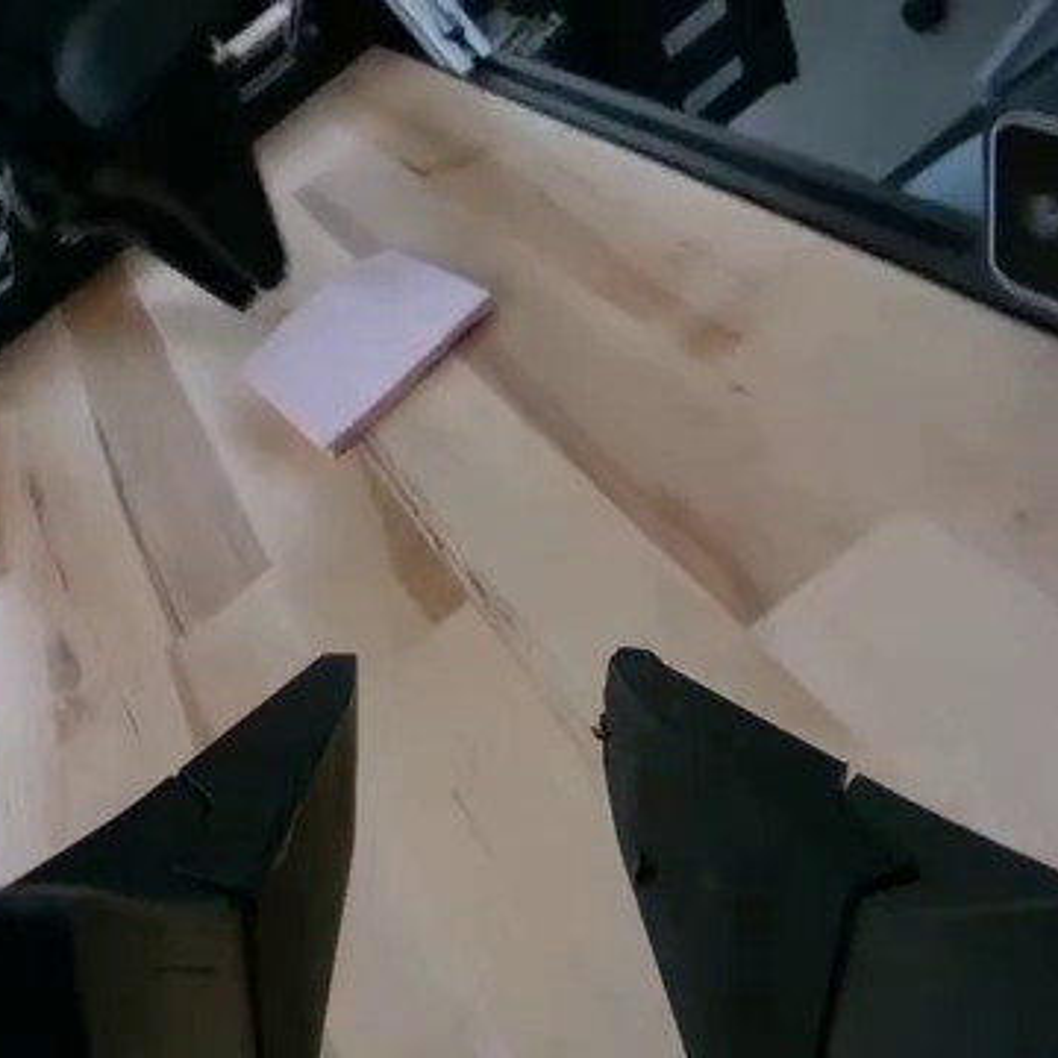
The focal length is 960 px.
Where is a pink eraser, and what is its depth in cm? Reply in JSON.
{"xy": [365, 336], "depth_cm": 35.1}
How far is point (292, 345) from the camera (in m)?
0.377
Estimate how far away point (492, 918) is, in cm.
20.2
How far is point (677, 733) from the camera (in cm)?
8.4
